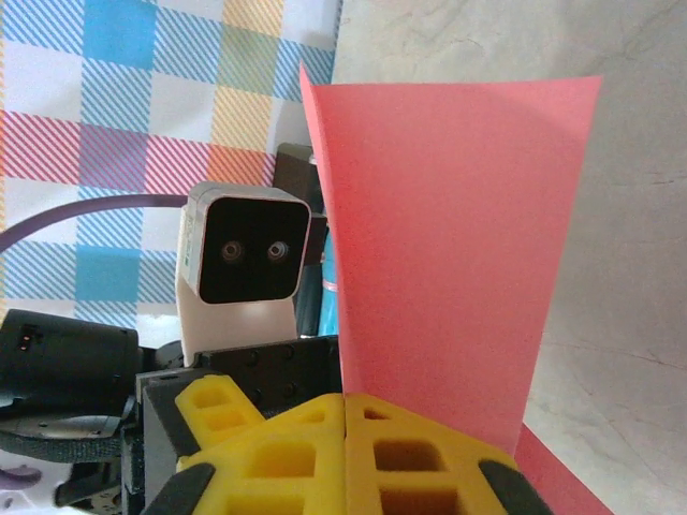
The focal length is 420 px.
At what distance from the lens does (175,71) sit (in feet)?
1.990

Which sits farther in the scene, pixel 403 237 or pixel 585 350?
pixel 585 350

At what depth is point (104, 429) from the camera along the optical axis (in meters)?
0.199

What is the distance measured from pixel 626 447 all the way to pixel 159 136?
0.642 metres

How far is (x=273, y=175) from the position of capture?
2.261 ft

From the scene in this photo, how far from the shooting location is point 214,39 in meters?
0.613

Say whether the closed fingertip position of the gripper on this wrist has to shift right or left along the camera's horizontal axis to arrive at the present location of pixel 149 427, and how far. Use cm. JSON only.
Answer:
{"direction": "left", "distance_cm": 5.6}

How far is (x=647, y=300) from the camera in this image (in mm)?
192

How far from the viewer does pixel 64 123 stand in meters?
0.576

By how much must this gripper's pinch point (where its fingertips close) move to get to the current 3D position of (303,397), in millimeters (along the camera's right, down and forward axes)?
(-16, 23, 84)

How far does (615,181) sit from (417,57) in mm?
255

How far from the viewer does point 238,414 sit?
12.0 centimetres

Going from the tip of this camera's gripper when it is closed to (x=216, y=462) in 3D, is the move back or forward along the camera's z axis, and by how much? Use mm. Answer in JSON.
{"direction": "back", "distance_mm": 29}

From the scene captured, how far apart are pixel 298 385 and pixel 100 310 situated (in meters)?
0.591

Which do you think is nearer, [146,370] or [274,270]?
[274,270]

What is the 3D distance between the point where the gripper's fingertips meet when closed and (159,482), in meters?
0.060

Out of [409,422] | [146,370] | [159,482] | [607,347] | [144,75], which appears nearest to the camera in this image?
[409,422]

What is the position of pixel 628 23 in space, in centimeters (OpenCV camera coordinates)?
(14.6, -11.9, 21.1)

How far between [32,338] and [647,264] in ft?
0.937

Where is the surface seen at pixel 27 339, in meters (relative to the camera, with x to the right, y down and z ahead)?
(-0.142, 0.037, 0.190)

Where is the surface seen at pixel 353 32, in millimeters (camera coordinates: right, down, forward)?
(20, -303, 561)

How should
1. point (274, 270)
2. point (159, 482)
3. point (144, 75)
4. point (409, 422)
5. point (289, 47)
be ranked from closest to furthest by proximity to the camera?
point (409, 422)
point (159, 482)
point (274, 270)
point (144, 75)
point (289, 47)

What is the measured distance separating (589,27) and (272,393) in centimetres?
25.3

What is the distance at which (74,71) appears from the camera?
1.855 feet

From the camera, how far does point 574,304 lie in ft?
0.742

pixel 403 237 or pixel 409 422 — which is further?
pixel 403 237

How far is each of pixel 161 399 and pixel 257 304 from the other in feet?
0.209
